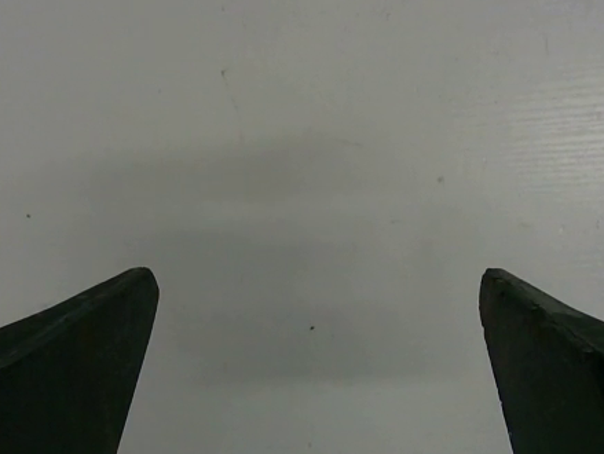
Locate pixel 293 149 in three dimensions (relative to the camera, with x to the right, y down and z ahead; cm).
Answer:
(-0.4, -4.0, 27.6)

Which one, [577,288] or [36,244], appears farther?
[36,244]

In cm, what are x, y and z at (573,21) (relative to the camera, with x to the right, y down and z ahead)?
(12.3, -9.3, 23.4)

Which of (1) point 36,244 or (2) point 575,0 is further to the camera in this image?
(1) point 36,244

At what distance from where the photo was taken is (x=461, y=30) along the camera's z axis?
0.247 meters

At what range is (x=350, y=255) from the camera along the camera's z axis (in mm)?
273

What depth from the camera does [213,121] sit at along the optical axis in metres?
0.286

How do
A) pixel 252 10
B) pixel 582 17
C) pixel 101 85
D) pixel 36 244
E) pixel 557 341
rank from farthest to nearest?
pixel 36 244 → pixel 101 85 → pixel 252 10 → pixel 582 17 → pixel 557 341

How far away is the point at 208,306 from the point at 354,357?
0.275 feet

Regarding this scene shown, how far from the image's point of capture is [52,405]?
3.97 inches

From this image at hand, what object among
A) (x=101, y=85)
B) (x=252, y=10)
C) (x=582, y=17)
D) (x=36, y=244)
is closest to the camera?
(x=582, y=17)

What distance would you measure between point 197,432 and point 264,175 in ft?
0.494

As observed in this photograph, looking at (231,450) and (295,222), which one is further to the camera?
(231,450)

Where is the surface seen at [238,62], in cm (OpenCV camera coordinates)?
(-3.2, -8.5, 27.9)

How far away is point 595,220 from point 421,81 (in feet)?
0.341

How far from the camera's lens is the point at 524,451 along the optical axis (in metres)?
0.112

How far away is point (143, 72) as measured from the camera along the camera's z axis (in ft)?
0.965

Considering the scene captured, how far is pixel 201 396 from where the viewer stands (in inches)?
11.99

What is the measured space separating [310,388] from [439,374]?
0.068 m

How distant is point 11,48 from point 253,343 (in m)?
0.218

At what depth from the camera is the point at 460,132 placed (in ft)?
0.829

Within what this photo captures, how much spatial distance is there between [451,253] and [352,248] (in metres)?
0.049

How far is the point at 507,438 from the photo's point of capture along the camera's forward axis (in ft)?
0.858
